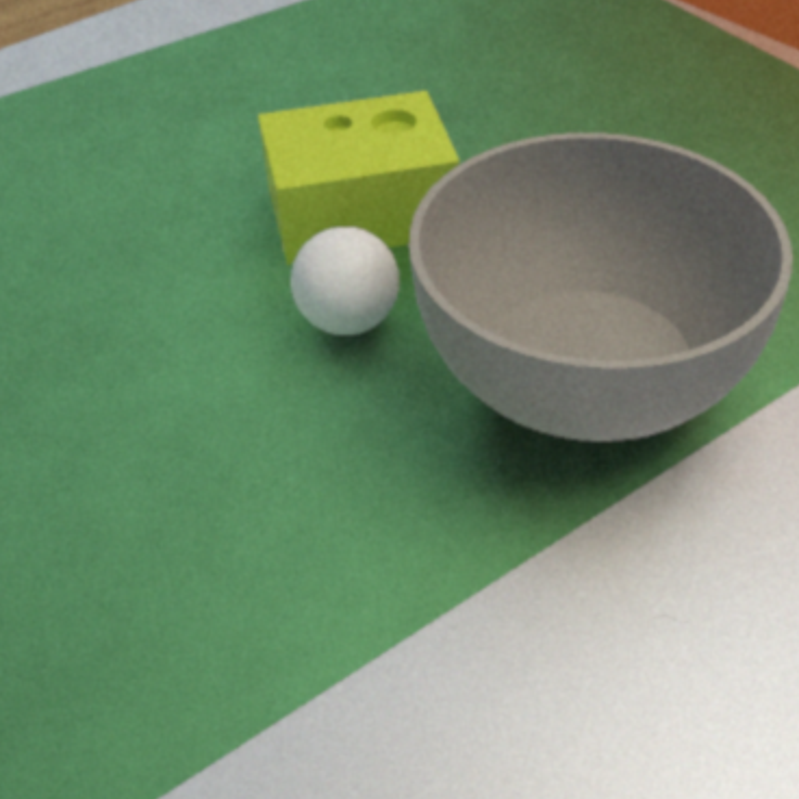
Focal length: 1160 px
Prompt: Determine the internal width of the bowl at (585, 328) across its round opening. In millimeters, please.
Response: 142

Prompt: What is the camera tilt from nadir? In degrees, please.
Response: 45

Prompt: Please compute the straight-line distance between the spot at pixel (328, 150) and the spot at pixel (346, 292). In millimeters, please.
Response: 95

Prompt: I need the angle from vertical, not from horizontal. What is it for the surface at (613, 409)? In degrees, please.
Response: 10

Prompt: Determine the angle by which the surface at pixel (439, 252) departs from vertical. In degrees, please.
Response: 13

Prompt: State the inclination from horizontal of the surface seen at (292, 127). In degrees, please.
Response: 0

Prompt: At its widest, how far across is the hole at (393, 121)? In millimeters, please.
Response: 23

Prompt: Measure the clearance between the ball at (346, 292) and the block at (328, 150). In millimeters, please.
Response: 25

